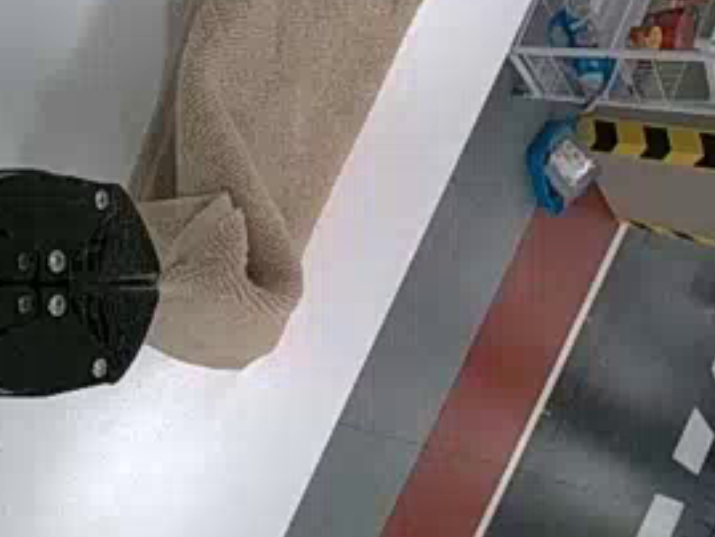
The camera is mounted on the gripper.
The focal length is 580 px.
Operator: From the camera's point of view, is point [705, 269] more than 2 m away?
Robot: Yes
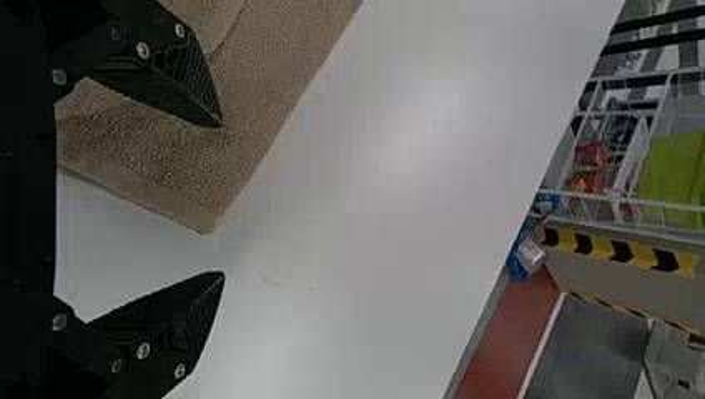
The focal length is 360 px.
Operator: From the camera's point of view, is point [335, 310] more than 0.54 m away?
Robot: No
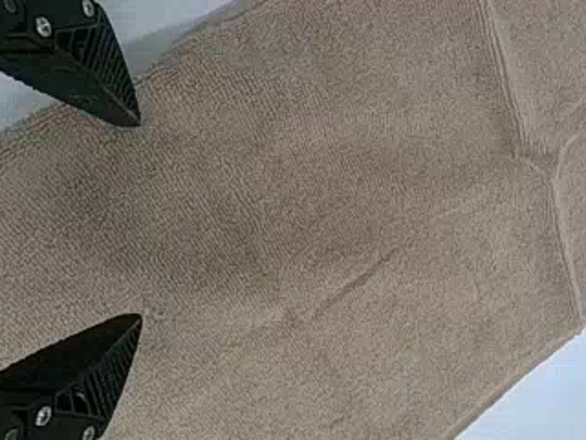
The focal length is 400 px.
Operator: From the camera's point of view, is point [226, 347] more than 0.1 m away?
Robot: Yes
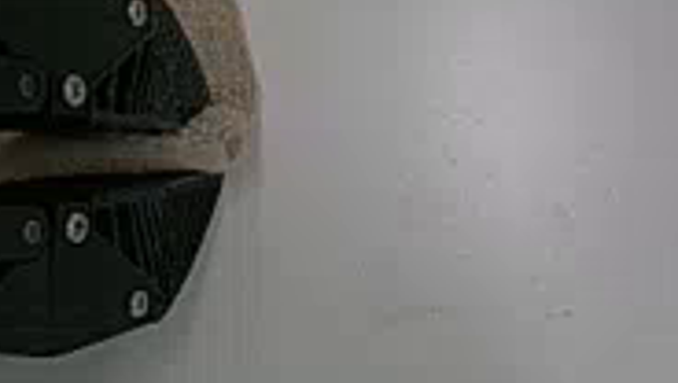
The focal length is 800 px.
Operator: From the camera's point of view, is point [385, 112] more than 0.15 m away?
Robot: Yes
